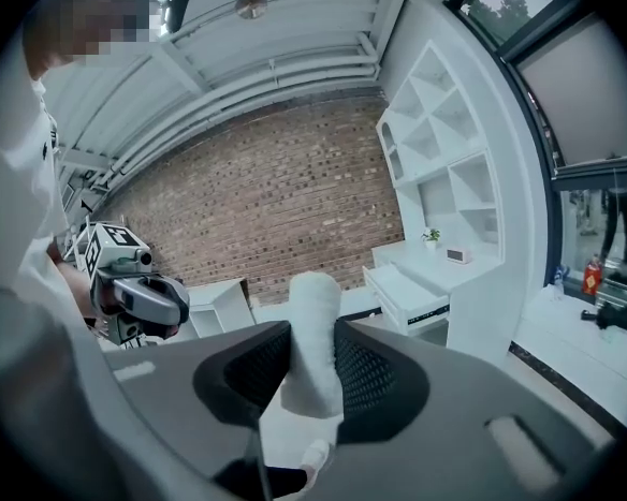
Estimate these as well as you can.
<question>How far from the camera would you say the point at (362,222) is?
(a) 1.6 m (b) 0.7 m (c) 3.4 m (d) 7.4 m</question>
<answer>a</answer>
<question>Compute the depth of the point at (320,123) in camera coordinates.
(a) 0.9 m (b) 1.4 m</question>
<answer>b</answer>
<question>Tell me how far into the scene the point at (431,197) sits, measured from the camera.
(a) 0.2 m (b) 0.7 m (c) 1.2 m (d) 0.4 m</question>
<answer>c</answer>
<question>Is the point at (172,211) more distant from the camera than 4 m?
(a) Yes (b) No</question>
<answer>b</answer>
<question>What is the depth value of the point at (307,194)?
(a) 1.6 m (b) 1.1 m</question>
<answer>a</answer>
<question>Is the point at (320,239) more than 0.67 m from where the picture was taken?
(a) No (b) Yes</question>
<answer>b</answer>
